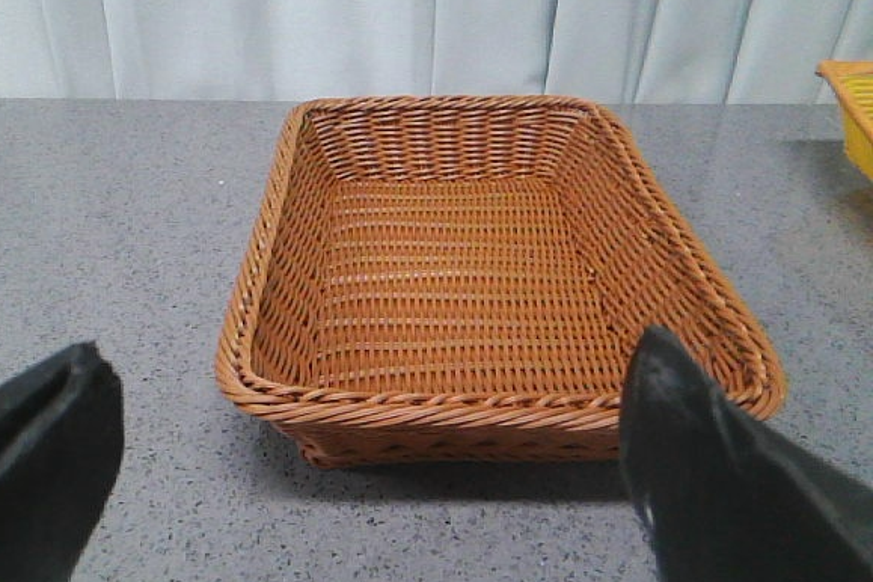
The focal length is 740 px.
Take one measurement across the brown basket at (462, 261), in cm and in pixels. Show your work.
Real span ≈ 24.2 cm
Opposite edges: (236, 285), (718, 271)
Span in the image = sqrt((718 - 236)^2 + (285 - 271)^2) = 482 px
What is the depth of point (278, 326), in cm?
37.7
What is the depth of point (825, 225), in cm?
55.1
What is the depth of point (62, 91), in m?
0.737
